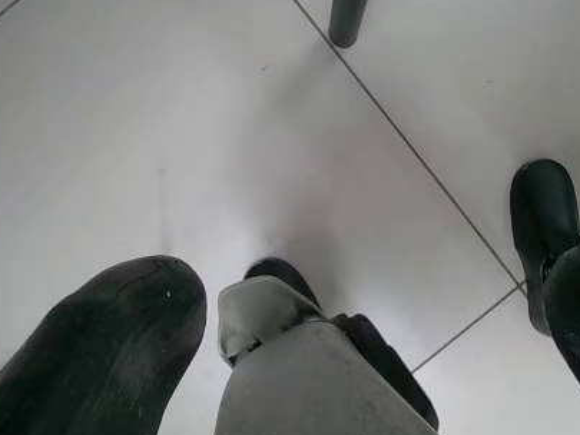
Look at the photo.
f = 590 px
<question>What distance separates the point at <151, 22> from the camera (centimetres)? A rough figure will do.</question>
<answer>Approximately 63 cm.</answer>
<question>What's the depth of the point at <365, 42> in this frame (centimetres)? A rough figure will do.</question>
<answer>Approximately 62 cm.</answer>
<question>So how far away from us is the point at <569, 265> in this picture (centimetres)? A rough figure will do.</question>
<answer>Approximately 9 cm.</answer>
<question>How far is the point at <151, 22> from the point at <116, 328> (centimetres)? A rough figure will do.</question>
<answer>Approximately 61 cm.</answer>
<question>how far apart the point at <32, 361> and the point at <569, 265>
I need it in centimetres. A rough figure will do.</question>
<answer>Approximately 8 cm.</answer>
<question>Calculate the distance from the point at <365, 42> to the point at <212, 100>. I need it in centimetres. A rough figure will do.</question>
<answer>Approximately 17 cm.</answer>
